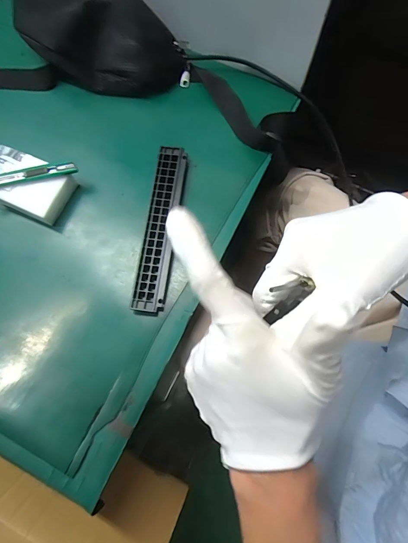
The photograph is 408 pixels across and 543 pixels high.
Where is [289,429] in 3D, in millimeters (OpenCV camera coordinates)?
(48, 89, 193)

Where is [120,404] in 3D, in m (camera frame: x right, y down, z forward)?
(-0.100, 0.159, 0.409)

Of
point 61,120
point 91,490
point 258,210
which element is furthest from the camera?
point 258,210

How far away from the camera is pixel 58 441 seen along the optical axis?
400 mm

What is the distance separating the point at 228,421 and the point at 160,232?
0.287 meters

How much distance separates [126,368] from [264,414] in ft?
0.860

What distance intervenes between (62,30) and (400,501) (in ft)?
2.052

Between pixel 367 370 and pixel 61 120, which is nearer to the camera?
pixel 367 370

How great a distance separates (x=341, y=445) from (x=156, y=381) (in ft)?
0.703

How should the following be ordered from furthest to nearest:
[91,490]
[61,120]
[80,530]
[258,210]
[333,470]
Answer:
[258,210]
[61,120]
[80,530]
[91,490]
[333,470]

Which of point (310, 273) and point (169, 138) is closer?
point (310, 273)

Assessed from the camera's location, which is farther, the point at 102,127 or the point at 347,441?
the point at 102,127

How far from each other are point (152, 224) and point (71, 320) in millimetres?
162

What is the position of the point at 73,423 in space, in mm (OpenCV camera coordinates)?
(-154, 179, 405)

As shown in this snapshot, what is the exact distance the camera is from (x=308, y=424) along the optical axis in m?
0.188

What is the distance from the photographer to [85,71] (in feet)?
1.665

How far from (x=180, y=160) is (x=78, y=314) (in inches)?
9.81

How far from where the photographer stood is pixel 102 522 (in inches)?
18.90

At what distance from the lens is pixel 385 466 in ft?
0.872

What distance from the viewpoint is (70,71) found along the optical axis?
509 mm

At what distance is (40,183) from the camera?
45.5 centimetres

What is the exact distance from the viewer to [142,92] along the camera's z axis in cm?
51.3

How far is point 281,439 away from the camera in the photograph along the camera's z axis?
0.197 meters
